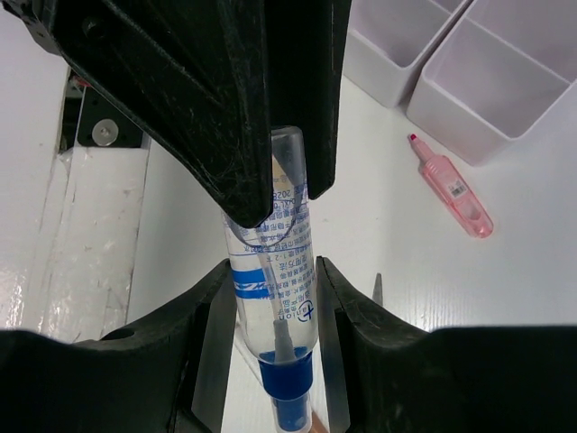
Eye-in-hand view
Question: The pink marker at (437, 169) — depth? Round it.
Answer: 33 cm.

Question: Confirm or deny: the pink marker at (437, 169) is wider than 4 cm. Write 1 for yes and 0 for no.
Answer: 0

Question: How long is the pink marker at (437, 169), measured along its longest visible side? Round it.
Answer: 12 cm.

